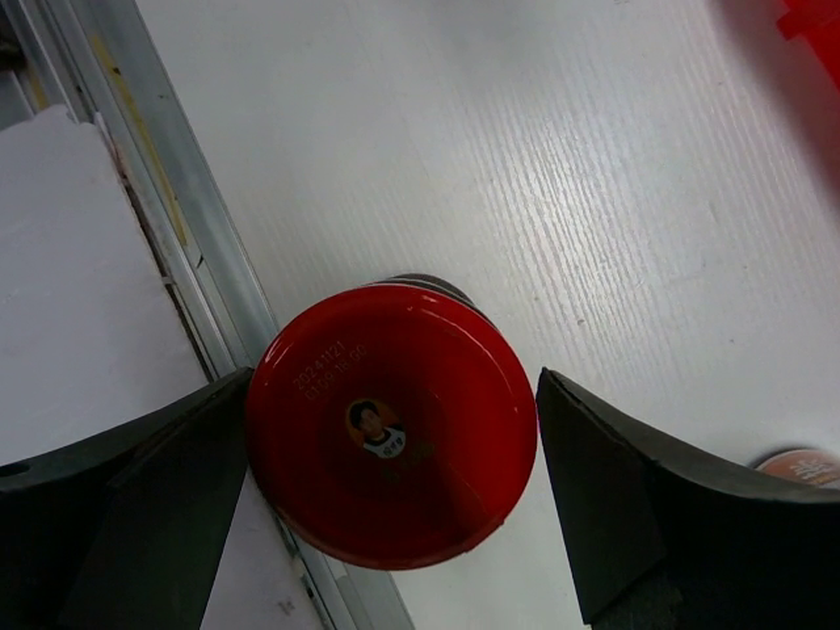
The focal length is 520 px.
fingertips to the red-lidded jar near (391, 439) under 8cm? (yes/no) yes
